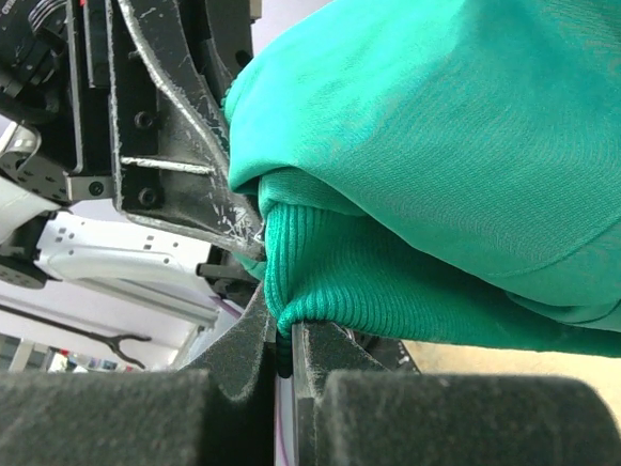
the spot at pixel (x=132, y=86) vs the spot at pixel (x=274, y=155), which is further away spot at pixel (x=132, y=86)
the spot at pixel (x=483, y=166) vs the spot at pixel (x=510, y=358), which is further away spot at pixel (x=510, y=358)
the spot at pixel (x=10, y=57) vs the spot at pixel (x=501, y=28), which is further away spot at pixel (x=10, y=57)
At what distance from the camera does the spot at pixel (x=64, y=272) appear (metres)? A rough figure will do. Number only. 0.48
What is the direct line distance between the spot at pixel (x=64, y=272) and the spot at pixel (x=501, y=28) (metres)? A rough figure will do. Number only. 0.49
